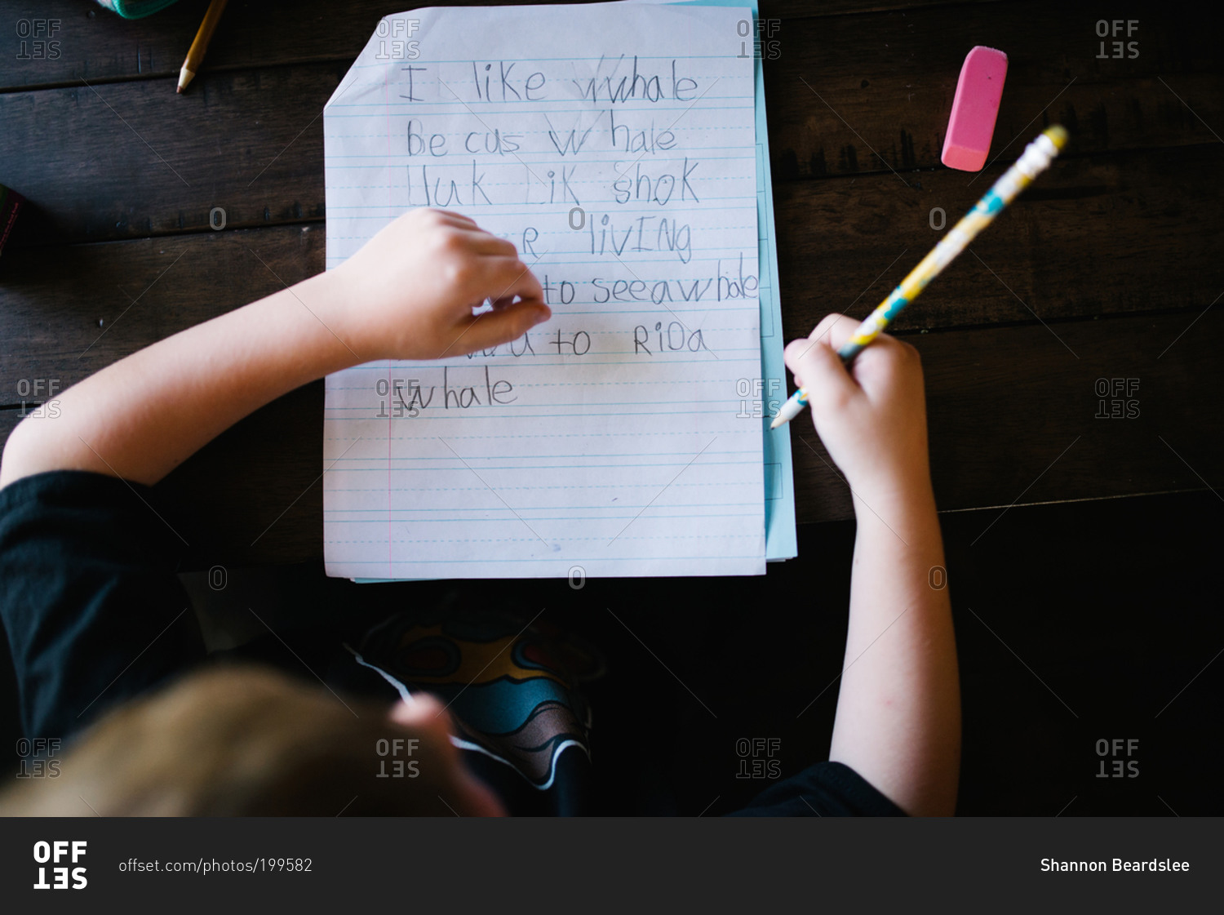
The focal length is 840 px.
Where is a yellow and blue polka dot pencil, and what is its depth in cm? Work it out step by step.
Position in the image: (944, 254)
Edges: (773, 428), (1064, 131)
Size in pixels = √((1064 − 773)² + (428 − 131)²) = 416 px
Real size ≈ 16.4 cm
Depth = focal length × real size / size in pixels = 840 × 16.4 / 416 = 33.1 cm
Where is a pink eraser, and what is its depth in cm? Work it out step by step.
Position in the image: (974, 109)
Edges: (960, 169), (989, 48)
Size in pixels = √((989 − 960)² + (169 − 48)²) = 124 px
Real size ≈ 6.2 cm
Depth = focal length × real size / size in pixels = 840 × 6.2 / 124 = 42.0 cm
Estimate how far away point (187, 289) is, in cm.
42.3
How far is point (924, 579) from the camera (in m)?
0.40
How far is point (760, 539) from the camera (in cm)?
41.0
